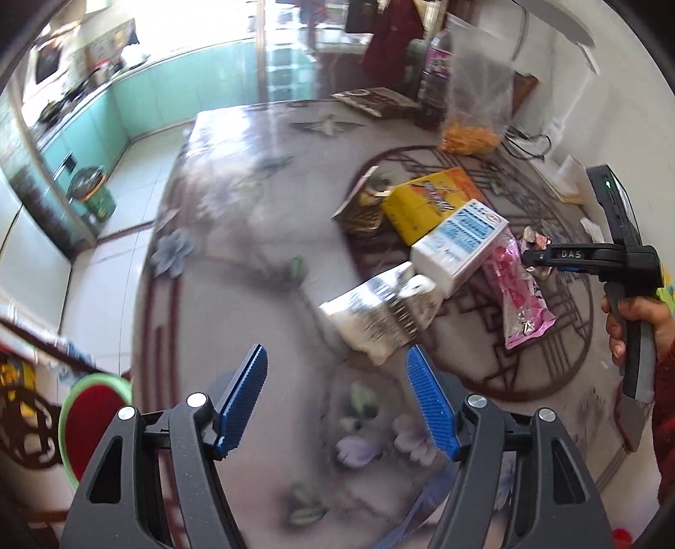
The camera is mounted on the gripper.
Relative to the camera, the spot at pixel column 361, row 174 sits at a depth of 334 mm.
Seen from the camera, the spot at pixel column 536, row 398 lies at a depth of 201 mm.
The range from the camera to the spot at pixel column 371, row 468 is 169 mm.
